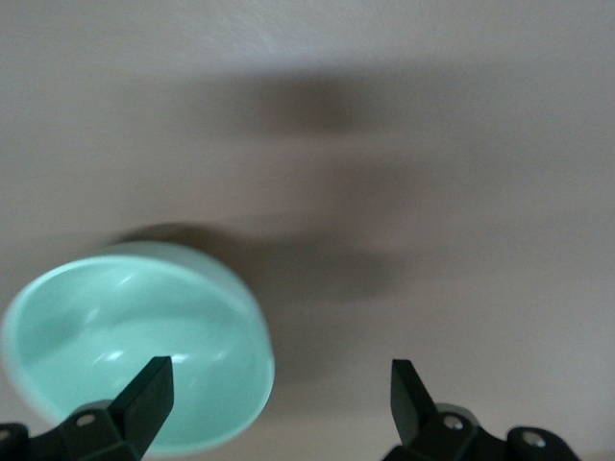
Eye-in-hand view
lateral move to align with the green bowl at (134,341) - left: 10.1 cm
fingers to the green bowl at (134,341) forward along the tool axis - 7.1 cm
